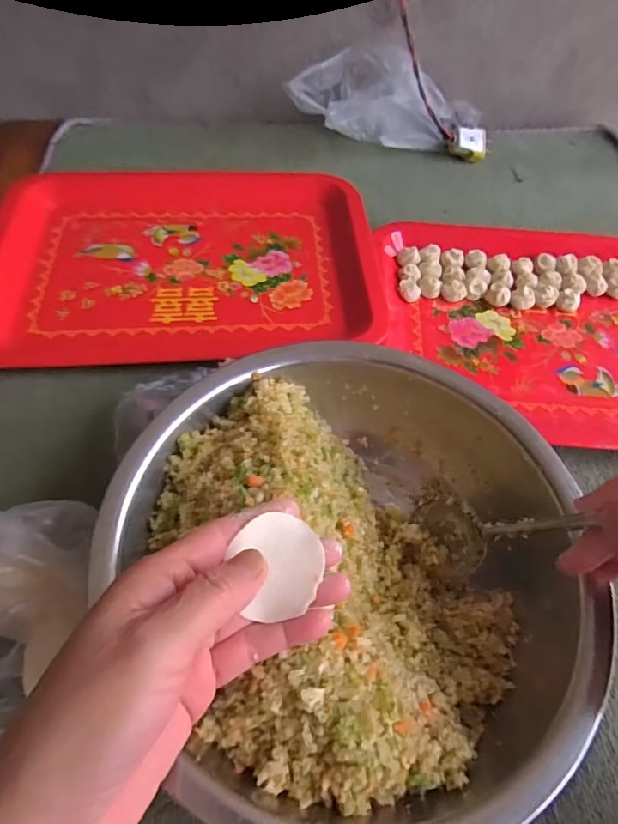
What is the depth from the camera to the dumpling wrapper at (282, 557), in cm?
23.1
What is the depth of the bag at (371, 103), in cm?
62.9
